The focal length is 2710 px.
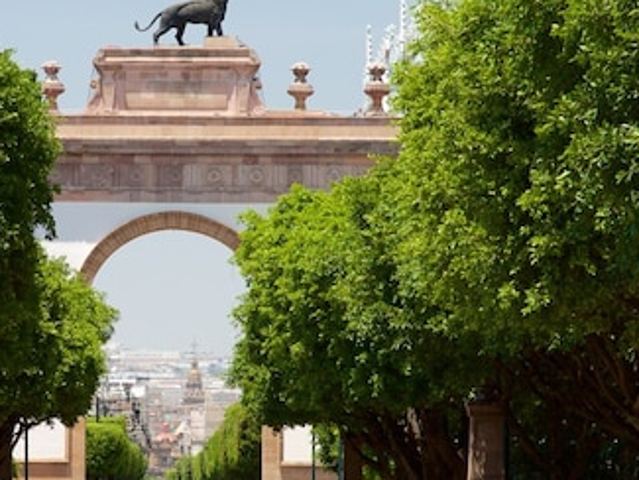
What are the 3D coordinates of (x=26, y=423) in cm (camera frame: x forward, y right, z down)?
(7113, -773, 485)

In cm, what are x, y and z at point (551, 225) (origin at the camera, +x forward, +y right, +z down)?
(2326, 197, -12)

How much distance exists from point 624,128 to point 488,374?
65.6ft

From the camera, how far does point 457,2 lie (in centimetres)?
3302

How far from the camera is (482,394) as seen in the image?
40270mm

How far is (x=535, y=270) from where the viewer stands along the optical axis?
25.0 metres

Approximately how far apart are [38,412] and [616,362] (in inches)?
1319

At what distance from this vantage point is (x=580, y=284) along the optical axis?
76.8ft

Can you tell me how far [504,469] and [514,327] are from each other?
12.9 m

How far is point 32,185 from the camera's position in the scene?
39.1 m

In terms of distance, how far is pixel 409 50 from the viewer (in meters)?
34.8

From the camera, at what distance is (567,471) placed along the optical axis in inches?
1645

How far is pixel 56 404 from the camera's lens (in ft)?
231

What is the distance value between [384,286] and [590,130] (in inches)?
877

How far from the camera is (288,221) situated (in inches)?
2424

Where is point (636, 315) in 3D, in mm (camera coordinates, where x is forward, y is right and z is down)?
(25090, 2898, 699)

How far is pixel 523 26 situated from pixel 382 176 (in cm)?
2171
